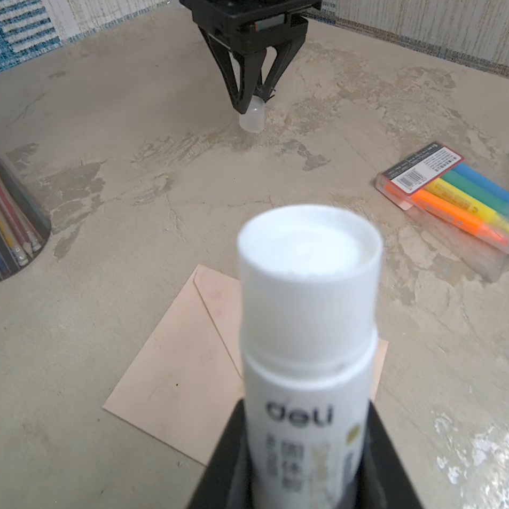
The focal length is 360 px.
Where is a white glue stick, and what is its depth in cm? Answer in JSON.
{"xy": [306, 491], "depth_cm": 6.3}
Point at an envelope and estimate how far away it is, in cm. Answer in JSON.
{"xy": [178, 391], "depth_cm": 23.7}
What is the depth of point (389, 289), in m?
0.29
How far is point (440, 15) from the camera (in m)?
0.58
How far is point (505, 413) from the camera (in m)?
0.23
